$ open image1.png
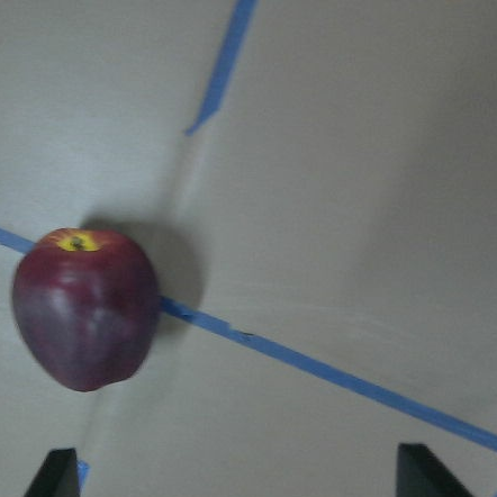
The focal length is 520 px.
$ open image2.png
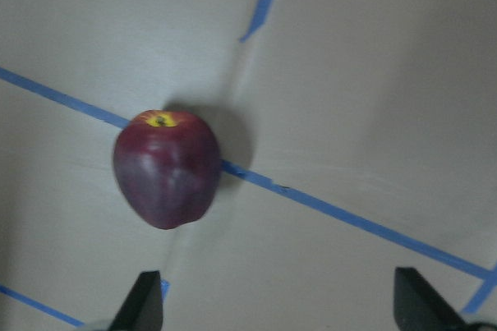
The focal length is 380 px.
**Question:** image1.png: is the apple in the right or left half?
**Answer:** left

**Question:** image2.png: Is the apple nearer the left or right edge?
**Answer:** left

